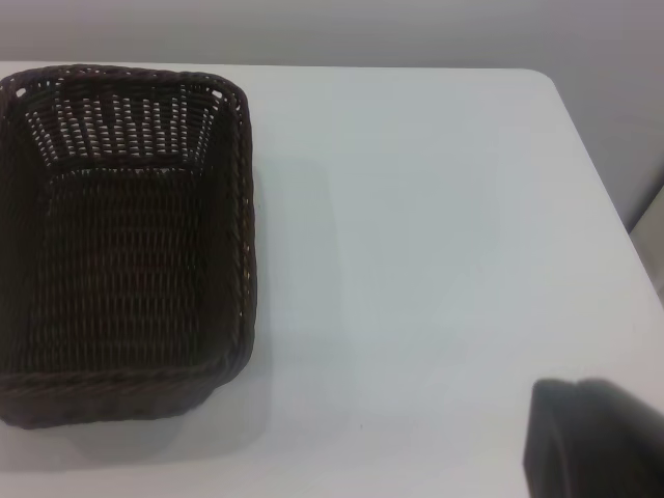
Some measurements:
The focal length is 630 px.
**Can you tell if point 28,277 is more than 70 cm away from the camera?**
No.

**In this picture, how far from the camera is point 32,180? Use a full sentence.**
The depth at point 32,180 is 56.7 cm.

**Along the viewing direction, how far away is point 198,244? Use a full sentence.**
From the lens, point 198,244 is about 56.5 cm away.

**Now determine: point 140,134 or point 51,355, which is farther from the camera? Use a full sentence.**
Of the two, point 140,134 and point 51,355, the farther is point 140,134.

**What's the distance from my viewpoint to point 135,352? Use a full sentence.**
The distance from the camera to point 135,352 comes out to 49.7 cm.

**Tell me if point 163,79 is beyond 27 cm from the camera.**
Yes.

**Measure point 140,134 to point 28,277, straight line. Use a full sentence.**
Point 140,134 and point 28,277 are 16.7 cm apart.

